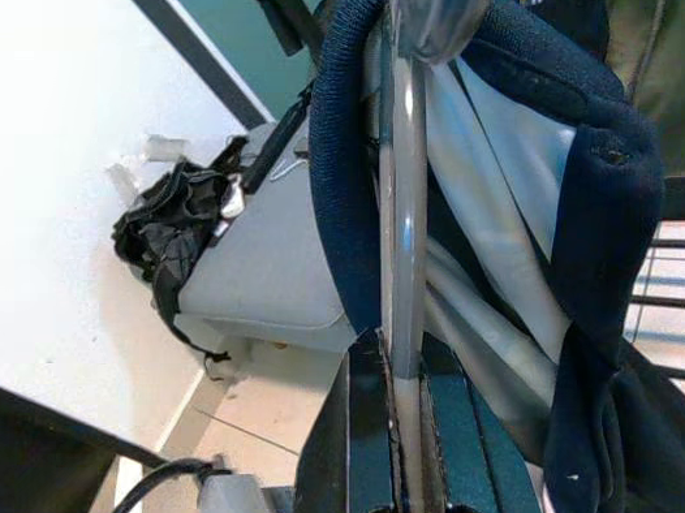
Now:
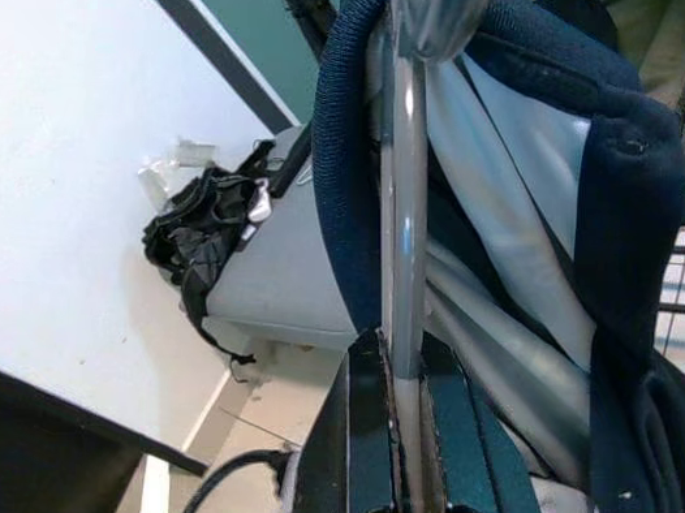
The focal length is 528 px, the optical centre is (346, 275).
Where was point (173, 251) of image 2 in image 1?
[144, 248]
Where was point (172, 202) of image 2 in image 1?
[143, 197]
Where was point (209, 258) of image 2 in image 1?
[180, 254]
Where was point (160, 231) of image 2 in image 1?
[130, 226]
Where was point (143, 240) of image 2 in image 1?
[113, 236]
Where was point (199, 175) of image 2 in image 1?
[171, 170]
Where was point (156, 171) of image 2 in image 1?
[126, 165]
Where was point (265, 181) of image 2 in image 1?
[237, 177]
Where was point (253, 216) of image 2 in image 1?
[225, 212]
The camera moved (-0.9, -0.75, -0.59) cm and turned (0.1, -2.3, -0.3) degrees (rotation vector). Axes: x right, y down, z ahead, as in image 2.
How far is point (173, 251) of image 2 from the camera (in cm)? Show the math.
Match in image 1: (144, 248)
Lens distortion: small
With the camera's turn undone = (144, 248) rotated by (-0.1, 2.3, 0.3) degrees = (168, 248)
Disparity in x = 168 - 173 = -5 px, too small to triangulate
Depth ≈ 118.4 cm
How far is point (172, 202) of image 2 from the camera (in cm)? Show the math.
Match in image 1: (143, 197)
Lens distortion: small
With the camera's turn undone = (143, 197) rotated by (-0.1, 2.3, 0.3) degrees = (167, 198)
Disparity in x = 167 - 172 = -5 px, too small to triangulate
Depth ≈ 114.7 cm
